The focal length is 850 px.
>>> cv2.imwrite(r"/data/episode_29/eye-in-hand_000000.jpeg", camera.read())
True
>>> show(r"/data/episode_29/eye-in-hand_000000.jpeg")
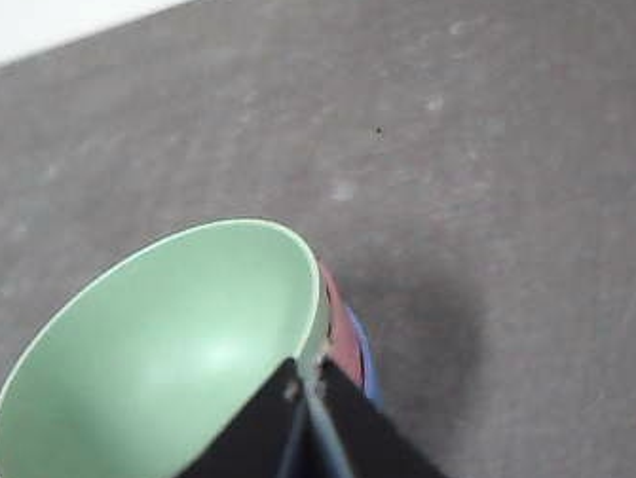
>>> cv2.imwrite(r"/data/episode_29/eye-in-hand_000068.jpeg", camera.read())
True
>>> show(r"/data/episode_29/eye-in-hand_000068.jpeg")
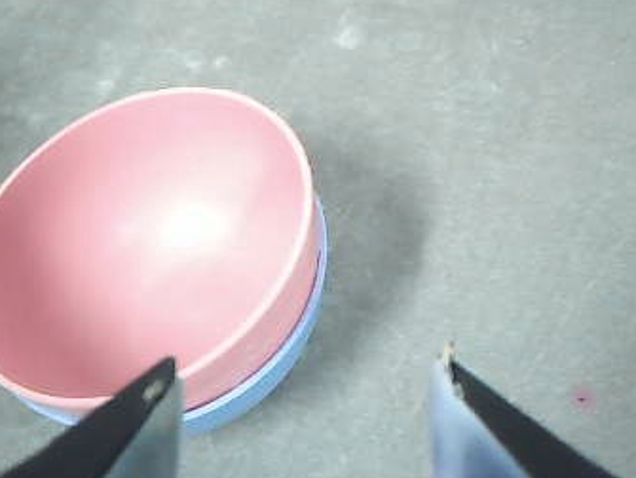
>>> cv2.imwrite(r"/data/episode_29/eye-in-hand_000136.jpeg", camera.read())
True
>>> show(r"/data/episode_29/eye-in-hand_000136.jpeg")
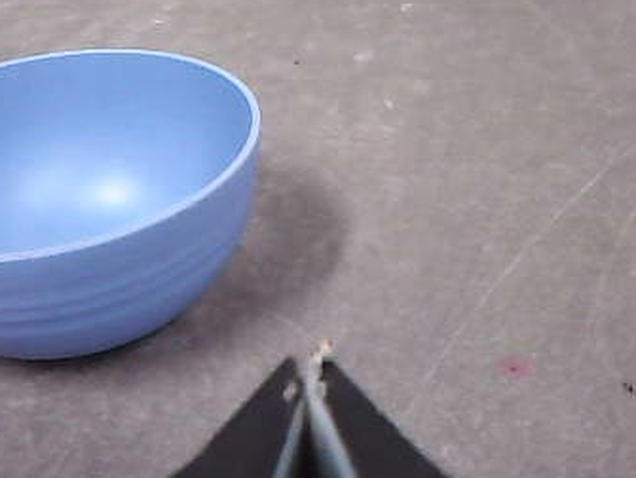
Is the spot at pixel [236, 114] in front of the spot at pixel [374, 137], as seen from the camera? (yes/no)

yes

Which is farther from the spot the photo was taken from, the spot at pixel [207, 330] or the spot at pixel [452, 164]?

Of the spot at pixel [207, 330] and the spot at pixel [452, 164], the more distant from the viewpoint is the spot at pixel [452, 164].

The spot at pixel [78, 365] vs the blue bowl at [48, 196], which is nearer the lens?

When the spot at pixel [78, 365] and the blue bowl at [48, 196] are compared by distance to the camera, the closer is the spot at pixel [78, 365].

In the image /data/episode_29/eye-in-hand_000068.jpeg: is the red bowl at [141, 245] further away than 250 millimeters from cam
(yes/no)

yes

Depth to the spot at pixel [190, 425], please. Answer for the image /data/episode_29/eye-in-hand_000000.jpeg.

The image puts the spot at pixel [190, 425] at a depth of 388 millimeters.

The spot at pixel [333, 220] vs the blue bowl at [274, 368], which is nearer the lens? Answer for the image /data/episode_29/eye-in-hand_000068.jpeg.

In the depth comparison of the spot at pixel [333, 220] and the blue bowl at [274, 368], the closer one is the blue bowl at [274, 368].

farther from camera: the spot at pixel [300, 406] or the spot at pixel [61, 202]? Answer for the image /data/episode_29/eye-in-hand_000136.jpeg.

Of the spot at pixel [300, 406] and the spot at pixel [61, 202], the one with the larger depth is the spot at pixel [61, 202].

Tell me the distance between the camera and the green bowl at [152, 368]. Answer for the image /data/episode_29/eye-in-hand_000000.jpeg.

The distance from the camera to the green bowl at [152, 368] comes out to 391 millimeters.

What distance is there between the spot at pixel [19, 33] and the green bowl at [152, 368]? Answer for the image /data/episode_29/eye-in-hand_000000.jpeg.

The 3D distance between the spot at pixel [19, 33] and the green bowl at [152, 368] comes to 600 millimeters.

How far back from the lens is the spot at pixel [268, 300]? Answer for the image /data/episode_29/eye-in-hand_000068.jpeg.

The camera is separated from the spot at pixel [268, 300] by 302 millimeters.

